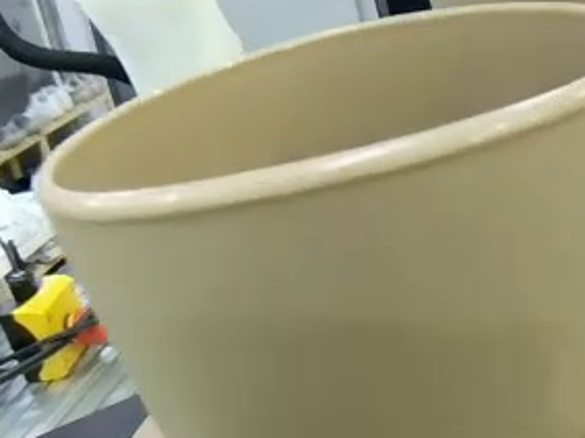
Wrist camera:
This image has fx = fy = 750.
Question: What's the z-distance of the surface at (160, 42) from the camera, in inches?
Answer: It's roughly 24.9 in from the lens.

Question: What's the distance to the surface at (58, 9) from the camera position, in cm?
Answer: Somewhere near 351.8 cm.

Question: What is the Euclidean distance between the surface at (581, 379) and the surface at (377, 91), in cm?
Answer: Straight line: 7.7 cm.

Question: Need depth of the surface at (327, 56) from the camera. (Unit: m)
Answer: It's roughly 0.141 m from the lens.

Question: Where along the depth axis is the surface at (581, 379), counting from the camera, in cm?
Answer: 8.0 cm from the camera.

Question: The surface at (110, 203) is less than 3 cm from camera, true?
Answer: No.

